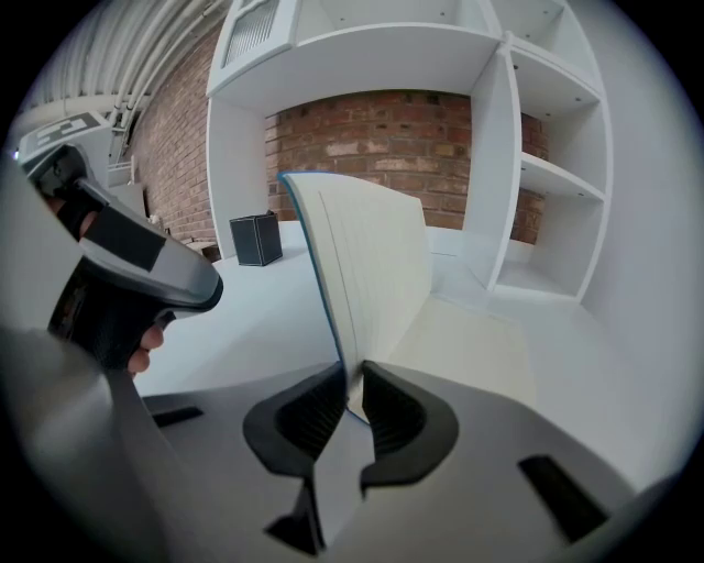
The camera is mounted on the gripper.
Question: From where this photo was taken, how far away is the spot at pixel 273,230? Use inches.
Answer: Somewhere near 15.4 inches.

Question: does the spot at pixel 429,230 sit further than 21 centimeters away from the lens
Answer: yes

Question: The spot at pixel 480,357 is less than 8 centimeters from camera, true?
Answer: no

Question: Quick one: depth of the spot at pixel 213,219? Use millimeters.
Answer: Approximately 384 millimeters.

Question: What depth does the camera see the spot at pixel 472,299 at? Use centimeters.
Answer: It's 24.4 centimeters away.

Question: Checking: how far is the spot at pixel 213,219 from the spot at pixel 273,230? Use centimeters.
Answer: I'd say 21.2 centimeters.

